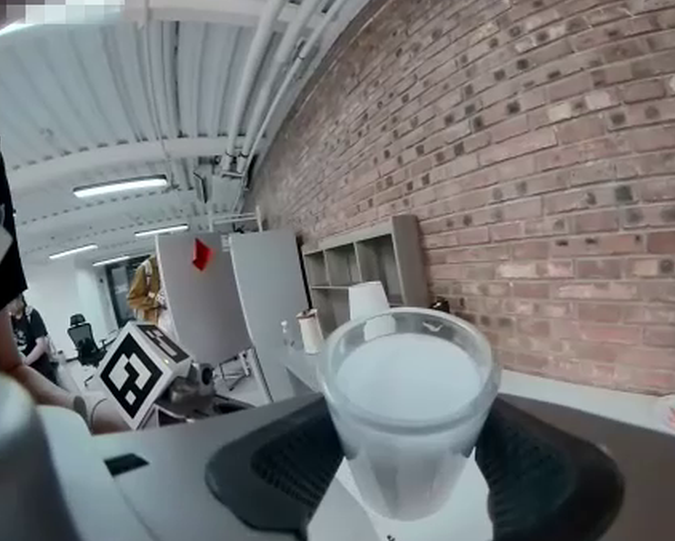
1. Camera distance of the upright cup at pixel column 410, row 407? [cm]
~6.6 cm.
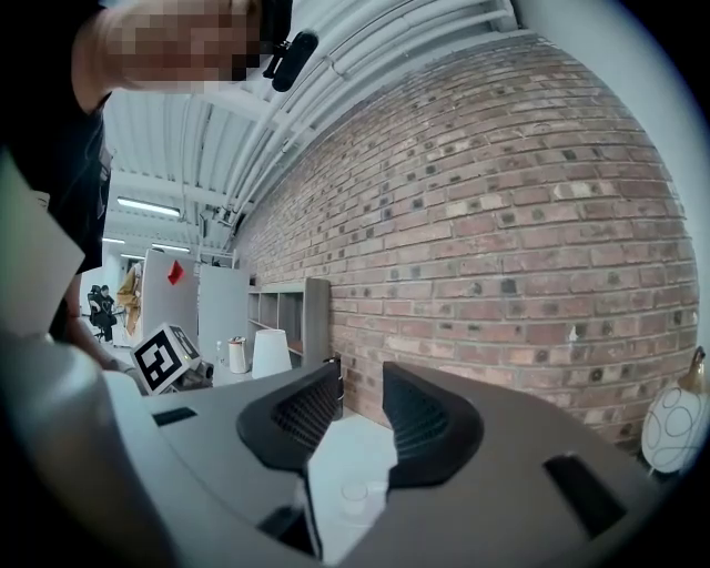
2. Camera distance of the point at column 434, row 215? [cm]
~48.6 cm.
